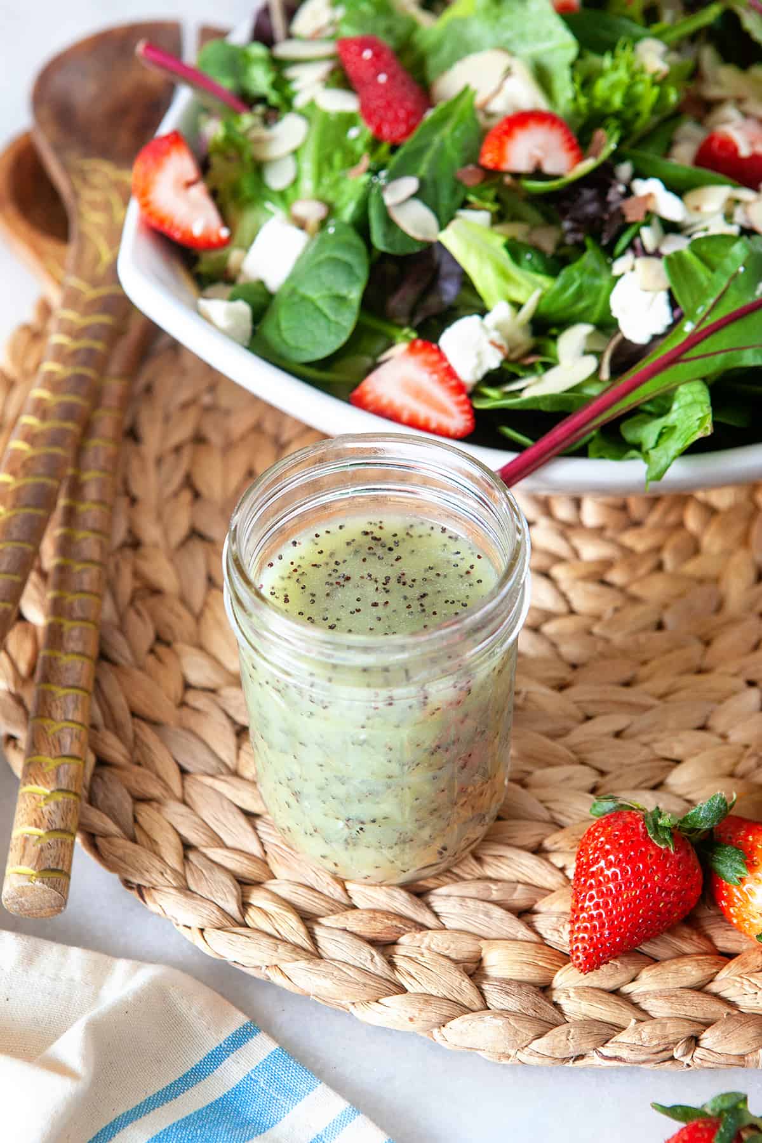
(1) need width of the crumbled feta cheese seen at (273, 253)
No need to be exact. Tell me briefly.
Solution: Somewhere near 15 mm.
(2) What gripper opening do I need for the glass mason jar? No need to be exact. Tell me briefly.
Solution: Somewhere near 68 mm.
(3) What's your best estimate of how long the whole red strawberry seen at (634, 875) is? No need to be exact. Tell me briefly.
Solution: Maybe 56 mm.
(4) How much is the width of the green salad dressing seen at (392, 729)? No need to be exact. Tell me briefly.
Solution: It's about 67 mm across.
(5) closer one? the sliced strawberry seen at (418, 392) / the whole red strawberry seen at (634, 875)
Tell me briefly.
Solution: The whole red strawberry is closest.
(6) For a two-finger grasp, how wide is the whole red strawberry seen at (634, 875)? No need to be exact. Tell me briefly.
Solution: 32 mm or so.
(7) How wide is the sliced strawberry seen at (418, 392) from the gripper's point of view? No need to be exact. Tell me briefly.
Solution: Around 32 mm, I'd say.
